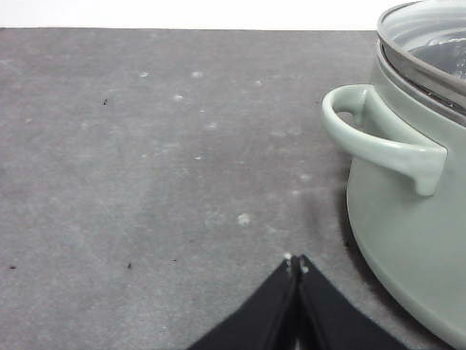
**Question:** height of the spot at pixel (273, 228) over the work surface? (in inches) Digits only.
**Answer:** 0.0

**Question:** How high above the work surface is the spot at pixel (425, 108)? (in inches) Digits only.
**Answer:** 5.2

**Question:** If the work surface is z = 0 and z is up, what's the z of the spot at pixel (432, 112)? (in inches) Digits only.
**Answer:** 5.2

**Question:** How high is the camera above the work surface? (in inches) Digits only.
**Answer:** 8.3

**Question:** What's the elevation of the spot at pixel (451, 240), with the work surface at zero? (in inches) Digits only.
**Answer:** 3.2

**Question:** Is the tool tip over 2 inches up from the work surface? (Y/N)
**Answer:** Y.

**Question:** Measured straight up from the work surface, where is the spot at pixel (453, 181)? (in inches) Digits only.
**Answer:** 4.3

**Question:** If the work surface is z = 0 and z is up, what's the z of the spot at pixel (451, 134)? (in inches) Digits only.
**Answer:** 5.0

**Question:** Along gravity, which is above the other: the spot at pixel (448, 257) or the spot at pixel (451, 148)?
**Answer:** spot at pixel (451, 148)

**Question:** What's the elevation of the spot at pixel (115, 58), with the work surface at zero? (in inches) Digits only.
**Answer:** 0.0

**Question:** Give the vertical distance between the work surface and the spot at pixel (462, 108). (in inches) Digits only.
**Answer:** 5.5

